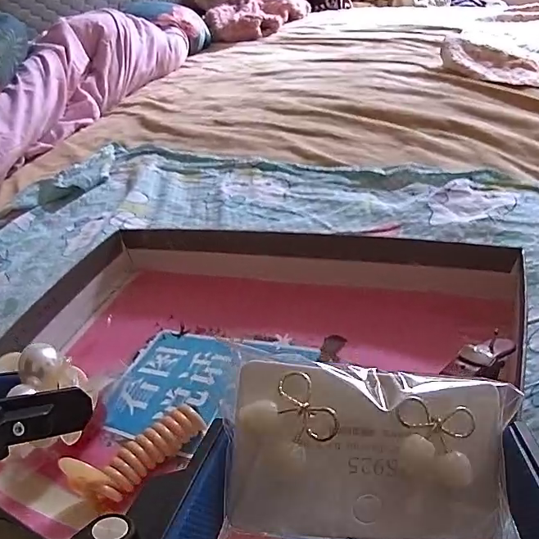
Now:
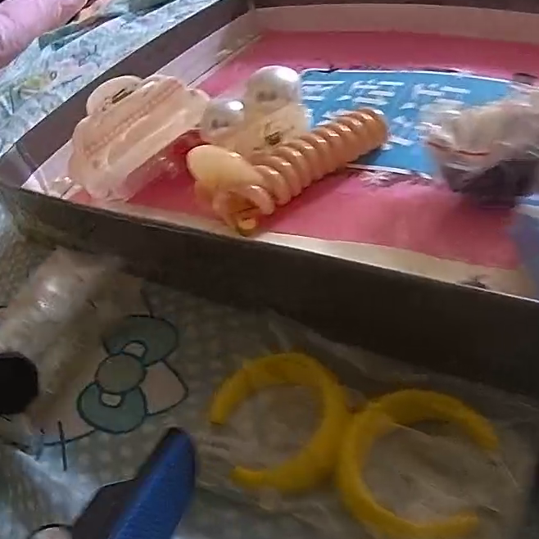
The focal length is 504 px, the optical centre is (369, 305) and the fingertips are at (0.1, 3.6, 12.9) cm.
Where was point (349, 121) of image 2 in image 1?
[169, 422]
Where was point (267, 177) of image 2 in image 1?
[112, 477]
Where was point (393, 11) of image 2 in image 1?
[244, 261]
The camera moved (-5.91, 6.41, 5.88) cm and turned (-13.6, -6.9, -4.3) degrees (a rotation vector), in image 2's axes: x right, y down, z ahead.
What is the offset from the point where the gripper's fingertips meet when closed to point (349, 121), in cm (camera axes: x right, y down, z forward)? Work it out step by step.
In image 1: (169, 422)
Lens distortion: too large to triangulate
Depth by eye ≈ 18.2 cm
Right of the camera ≈ -0.8 cm
Down from the camera ≈ -7.0 cm
Offset = (right, down, depth) − fingertips = (-0.8, -7.0, 18.2) − (0.1, 3.6, 12.9) = (-0.9, -10.6, 5.3) cm
Would the fingertips close on that exact spot? no
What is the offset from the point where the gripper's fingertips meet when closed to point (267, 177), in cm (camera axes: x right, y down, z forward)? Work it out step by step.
In image 1: (112, 477)
Lens distortion: too large to triangulate
Depth by eye ≈ 16.7 cm
Right of the camera ≈ -3.5 cm
Down from the camera ≈ -4.4 cm
Offset = (right, down, depth) − fingertips = (-3.5, -4.4, 16.7) − (0.1, 3.6, 12.9) = (-3.6, -8.0, 3.8) cm
Would the fingertips close on that exact spot? no
